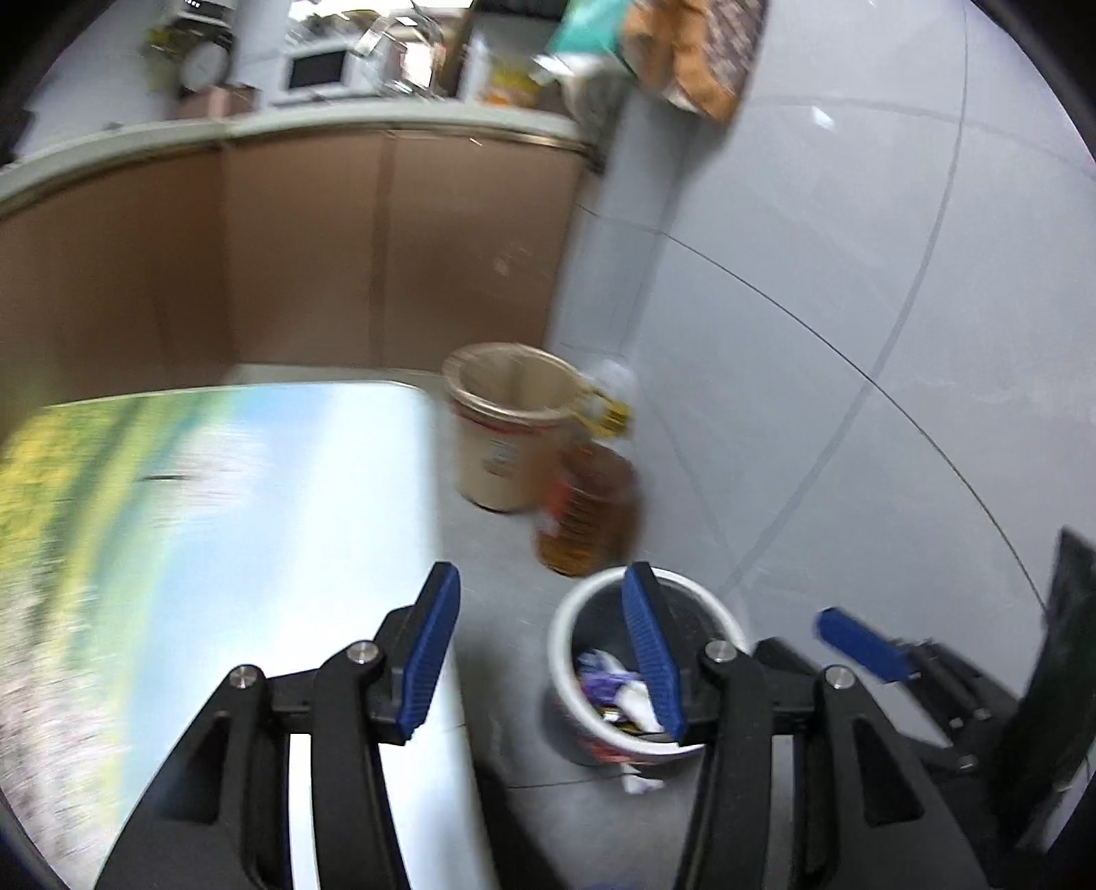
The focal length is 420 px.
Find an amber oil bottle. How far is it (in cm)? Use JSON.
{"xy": [590, 512], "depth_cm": 71.2}
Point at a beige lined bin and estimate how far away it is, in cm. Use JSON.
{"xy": [508, 439], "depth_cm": 75.4}
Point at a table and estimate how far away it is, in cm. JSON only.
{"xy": [241, 548], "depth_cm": 21.9}
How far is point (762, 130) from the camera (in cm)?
41.0
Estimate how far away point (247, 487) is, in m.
0.256
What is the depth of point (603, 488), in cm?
70.7
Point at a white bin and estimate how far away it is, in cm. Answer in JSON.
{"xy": [563, 618], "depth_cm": 45.3}
